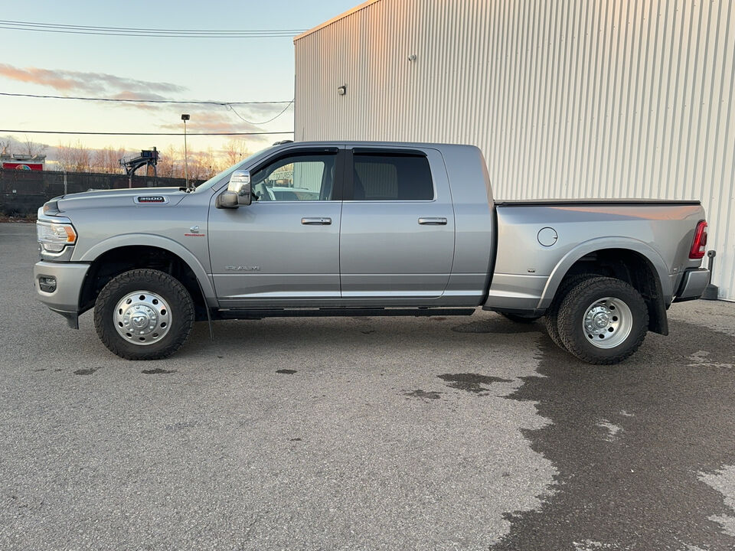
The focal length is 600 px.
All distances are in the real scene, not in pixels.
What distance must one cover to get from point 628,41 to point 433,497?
32.5ft

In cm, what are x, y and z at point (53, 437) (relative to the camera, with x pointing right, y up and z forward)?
(-193, -100, 371)

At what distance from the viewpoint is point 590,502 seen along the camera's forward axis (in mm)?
3043

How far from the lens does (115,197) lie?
539cm

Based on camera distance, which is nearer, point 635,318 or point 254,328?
point 635,318

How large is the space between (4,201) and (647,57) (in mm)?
28834

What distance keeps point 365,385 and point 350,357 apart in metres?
0.86

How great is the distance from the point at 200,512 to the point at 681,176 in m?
9.45

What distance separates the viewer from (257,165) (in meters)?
5.46

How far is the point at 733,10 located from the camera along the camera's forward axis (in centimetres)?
900

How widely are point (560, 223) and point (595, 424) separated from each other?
1993 mm

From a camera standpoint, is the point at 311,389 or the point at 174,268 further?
the point at 174,268

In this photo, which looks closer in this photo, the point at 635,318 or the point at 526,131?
the point at 635,318

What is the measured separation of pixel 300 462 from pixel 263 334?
10.9 ft

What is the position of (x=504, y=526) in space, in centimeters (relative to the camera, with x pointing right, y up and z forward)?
(64, -117, 281)

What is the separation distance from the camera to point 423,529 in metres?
2.76

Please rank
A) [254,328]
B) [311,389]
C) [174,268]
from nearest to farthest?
[311,389]
[174,268]
[254,328]

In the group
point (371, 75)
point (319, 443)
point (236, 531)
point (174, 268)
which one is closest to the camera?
point (236, 531)

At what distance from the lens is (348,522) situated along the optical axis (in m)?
2.81

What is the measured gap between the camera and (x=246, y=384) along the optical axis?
484 centimetres

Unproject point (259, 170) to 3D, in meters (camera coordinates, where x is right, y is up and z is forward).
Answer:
(-0.98, 0.96, 5.47)

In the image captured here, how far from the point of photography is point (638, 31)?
1023cm

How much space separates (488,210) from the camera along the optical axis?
18.2 ft
